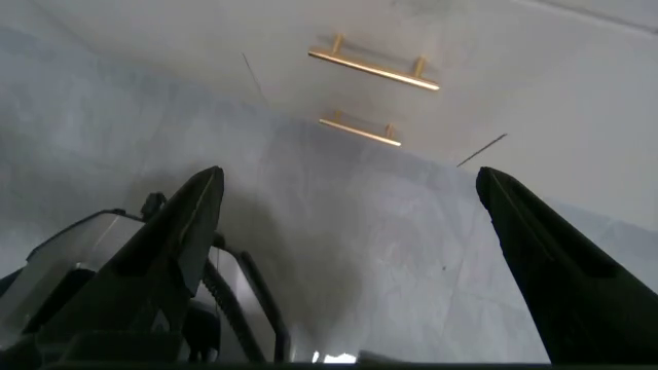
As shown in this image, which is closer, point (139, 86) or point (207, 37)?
point (207, 37)

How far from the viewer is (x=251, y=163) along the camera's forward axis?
0.781 meters

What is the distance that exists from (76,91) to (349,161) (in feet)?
2.335

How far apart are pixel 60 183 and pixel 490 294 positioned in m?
1.031

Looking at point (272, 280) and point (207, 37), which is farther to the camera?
point (272, 280)

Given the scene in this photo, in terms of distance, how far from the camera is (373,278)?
0.727 m

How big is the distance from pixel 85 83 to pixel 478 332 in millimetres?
1100

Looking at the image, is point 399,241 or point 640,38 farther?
point 399,241

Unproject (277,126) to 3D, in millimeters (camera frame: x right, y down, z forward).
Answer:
(-118, -139, 791)

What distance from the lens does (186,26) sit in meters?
0.404

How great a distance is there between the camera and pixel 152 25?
436 mm

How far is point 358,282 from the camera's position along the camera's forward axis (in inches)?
28.69

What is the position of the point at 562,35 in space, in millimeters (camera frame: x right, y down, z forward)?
(163, -104, 229)

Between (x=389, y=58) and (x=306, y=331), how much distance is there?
61.7 centimetres

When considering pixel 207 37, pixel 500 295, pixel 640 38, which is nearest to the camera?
pixel 640 38

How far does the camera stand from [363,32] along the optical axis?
0.990ft

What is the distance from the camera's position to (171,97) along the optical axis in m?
0.820

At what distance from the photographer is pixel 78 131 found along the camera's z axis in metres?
0.825

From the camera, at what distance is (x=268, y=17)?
1.072 feet

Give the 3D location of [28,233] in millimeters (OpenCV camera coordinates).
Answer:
(-715, 115, 793)

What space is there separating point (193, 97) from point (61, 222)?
17.03 inches

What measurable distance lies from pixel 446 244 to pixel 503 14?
0.567 m

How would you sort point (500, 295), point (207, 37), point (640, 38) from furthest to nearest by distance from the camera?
point (500, 295) → point (207, 37) → point (640, 38)
